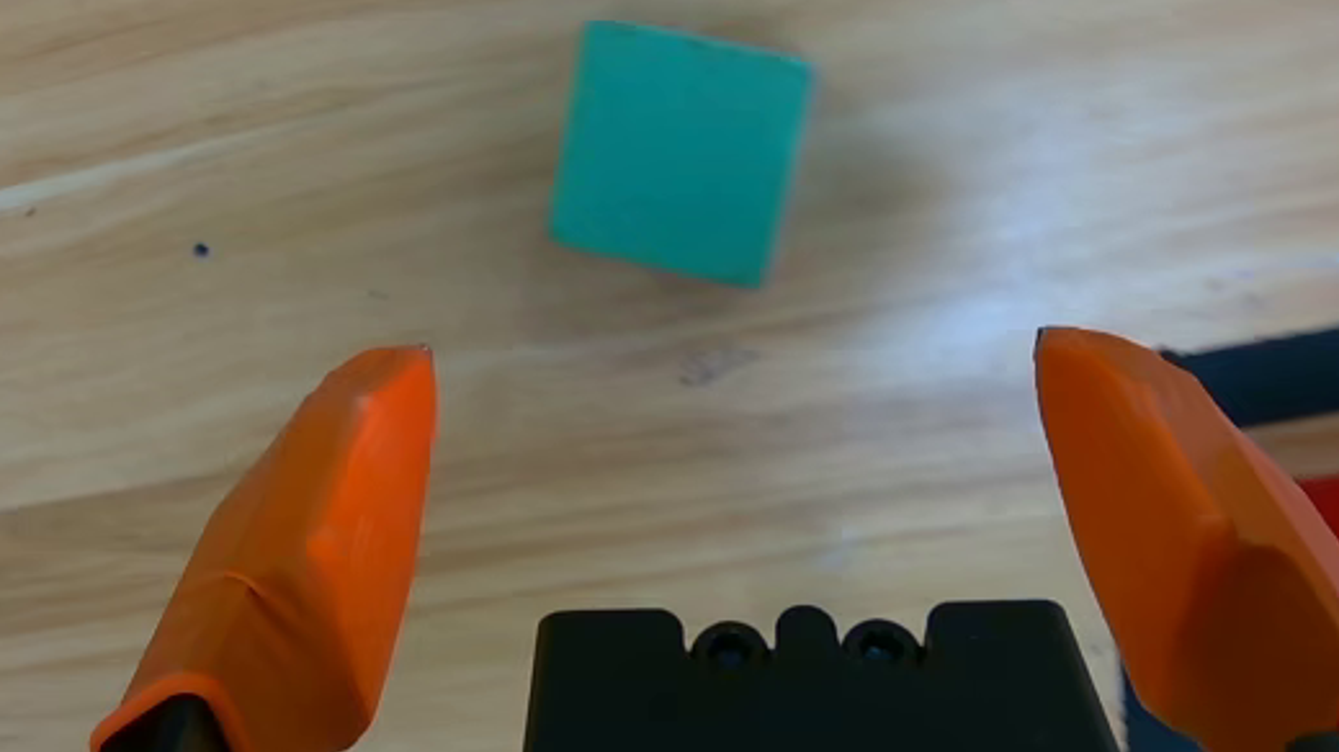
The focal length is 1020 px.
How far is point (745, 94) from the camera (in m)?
0.17
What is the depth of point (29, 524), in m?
0.26
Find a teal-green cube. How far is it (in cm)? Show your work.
Position in the image: (686, 122)
Endpoints: (653, 267), (702, 38)
Size in the image = √((702 − 653)² + (267 − 38)²) = 234 px
Actual size ≈ 4.0 cm
Distance = focal length × actual size ÷ size in the image = 1020 × 4.0 ÷ 234 = 17.4 cm
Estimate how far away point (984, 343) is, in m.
0.22
